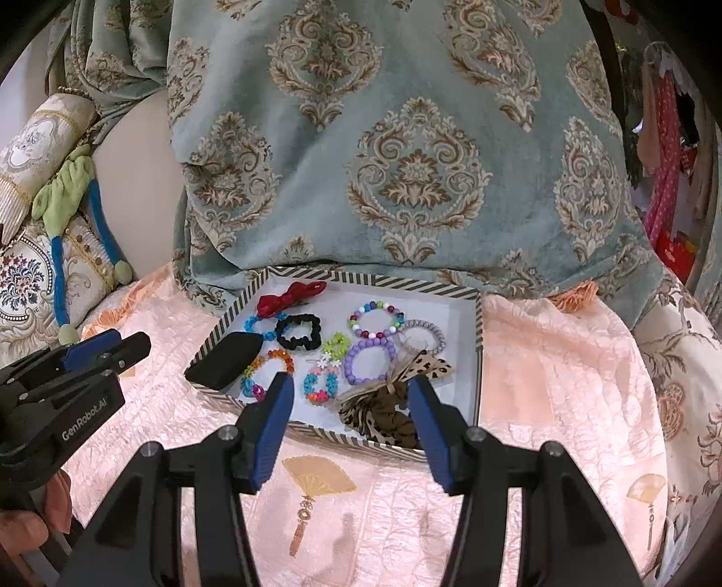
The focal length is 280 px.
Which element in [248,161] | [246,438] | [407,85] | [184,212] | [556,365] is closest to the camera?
[246,438]

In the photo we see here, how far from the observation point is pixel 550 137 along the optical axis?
0.267 meters

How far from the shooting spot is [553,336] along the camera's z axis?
0.281 m

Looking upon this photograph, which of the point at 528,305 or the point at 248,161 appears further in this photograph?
the point at 248,161

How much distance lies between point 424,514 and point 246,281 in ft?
1.375

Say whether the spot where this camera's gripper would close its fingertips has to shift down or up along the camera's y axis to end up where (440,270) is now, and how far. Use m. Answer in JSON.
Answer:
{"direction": "up", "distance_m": 0.092}

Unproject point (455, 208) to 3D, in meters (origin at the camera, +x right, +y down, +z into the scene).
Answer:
(0.151, -0.141, 0.353)

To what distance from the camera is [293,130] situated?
359mm

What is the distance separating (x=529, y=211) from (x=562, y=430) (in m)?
0.299

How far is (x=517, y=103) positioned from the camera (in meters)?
0.243

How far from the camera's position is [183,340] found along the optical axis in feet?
1.264

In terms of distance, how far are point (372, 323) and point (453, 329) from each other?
107 millimetres

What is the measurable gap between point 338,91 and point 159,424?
1.814 feet

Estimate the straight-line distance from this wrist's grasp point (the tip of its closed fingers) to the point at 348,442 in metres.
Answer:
0.131

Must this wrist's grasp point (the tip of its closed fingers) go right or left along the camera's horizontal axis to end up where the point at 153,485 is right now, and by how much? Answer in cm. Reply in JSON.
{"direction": "left", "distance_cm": 5.3}

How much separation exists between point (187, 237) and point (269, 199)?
0.645 feet

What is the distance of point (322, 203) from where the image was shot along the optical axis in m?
0.397

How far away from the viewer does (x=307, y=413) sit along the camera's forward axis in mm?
277

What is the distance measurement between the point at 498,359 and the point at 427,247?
0.183 metres

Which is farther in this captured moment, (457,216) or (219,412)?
(457,216)

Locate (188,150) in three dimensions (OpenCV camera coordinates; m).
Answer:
(-0.255, -0.250, 0.331)

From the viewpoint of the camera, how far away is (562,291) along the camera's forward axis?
0.329m

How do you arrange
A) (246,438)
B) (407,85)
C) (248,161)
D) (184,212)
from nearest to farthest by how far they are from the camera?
1. (246,438)
2. (407,85)
3. (248,161)
4. (184,212)

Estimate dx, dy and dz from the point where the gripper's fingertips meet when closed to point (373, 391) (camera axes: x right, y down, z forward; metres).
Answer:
(0.023, 0.045, 0.131)

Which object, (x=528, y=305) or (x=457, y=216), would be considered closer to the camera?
(x=528, y=305)

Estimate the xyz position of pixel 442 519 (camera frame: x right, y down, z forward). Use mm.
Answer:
(79, 178, 173)

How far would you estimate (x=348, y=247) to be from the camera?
1.290 feet
